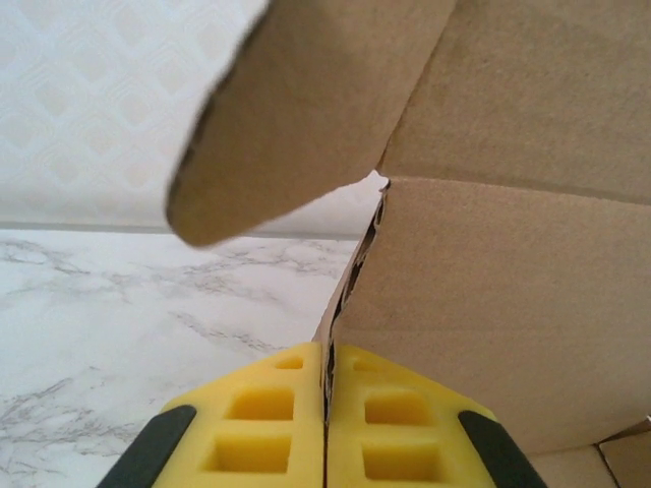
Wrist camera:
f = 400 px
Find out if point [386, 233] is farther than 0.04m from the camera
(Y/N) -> Y
